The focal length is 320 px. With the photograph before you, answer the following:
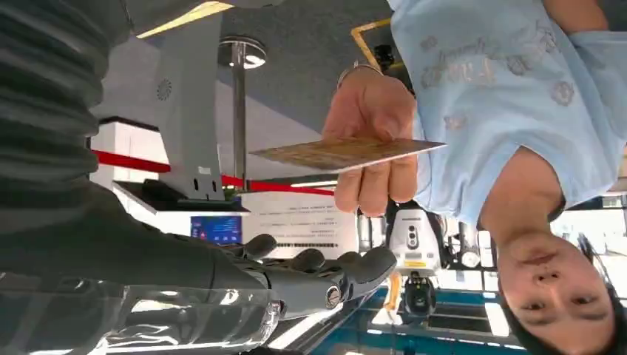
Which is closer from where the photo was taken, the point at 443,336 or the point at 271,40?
the point at 271,40

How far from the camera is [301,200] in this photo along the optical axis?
657.1cm

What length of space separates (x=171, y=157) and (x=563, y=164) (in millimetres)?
1269

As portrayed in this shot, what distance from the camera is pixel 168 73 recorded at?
134.3 cm

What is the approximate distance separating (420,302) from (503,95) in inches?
59.79

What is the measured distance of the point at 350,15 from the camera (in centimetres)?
178.2

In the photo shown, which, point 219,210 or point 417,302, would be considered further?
point 417,302

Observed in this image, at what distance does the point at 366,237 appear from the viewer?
6.392ft

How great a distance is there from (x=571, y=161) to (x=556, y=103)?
11.3 cm

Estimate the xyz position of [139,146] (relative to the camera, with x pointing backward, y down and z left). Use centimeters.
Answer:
(-276.6, -28.7, 151.4)

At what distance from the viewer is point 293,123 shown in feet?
10.899

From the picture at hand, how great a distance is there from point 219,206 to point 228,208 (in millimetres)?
37

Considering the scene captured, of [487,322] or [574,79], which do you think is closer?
[574,79]

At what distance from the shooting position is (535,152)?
60.4cm

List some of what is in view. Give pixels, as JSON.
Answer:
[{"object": "card", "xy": [347, 153]}]

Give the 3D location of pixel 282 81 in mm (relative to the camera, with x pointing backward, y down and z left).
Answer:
(-2490, -764, 246)

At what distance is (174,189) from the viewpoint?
4.285ft

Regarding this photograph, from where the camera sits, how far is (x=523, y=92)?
2.004 feet
